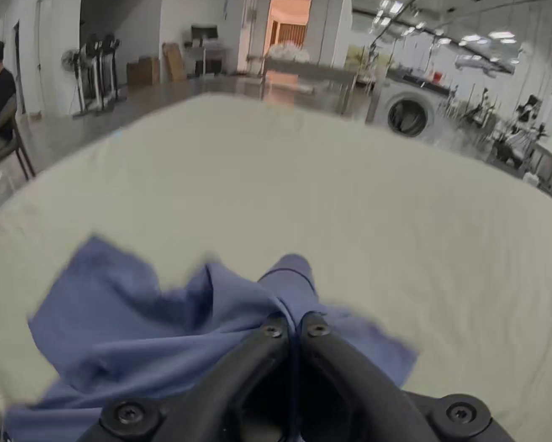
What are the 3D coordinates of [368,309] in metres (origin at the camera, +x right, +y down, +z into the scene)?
(0.112, 0.109, 0.264)

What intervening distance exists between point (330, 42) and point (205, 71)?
338.3 cm

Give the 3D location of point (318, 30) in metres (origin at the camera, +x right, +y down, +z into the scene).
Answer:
(1.054, -5.089, 4.951)

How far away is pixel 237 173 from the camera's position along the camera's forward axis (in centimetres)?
46.3

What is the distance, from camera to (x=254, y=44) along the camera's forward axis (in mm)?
5569

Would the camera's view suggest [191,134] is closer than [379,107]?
Yes

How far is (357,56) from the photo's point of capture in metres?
6.006

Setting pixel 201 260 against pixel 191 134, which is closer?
pixel 201 260

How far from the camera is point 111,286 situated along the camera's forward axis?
20.6cm

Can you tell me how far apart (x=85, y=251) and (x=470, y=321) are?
0.544 m

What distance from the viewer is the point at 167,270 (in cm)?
27.9

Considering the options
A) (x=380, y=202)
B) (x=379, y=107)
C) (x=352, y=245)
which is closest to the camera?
(x=352, y=245)

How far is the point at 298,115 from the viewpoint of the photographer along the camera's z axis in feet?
2.764

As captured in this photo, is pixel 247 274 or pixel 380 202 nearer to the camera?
pixel 247 274

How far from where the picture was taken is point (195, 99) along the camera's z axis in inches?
35.25

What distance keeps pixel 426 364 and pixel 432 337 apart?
0.041 metres

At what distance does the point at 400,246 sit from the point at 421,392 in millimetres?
230

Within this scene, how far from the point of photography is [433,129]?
1.656m

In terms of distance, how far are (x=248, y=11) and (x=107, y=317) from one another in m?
7.218

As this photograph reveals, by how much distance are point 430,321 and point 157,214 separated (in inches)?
16.68

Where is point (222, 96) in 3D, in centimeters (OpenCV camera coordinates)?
(-25.1, -55.7, 96.6)

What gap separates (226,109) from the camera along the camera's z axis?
2.633ft

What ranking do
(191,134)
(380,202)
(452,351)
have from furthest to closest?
(191,134) → (380,202) → (452,351)
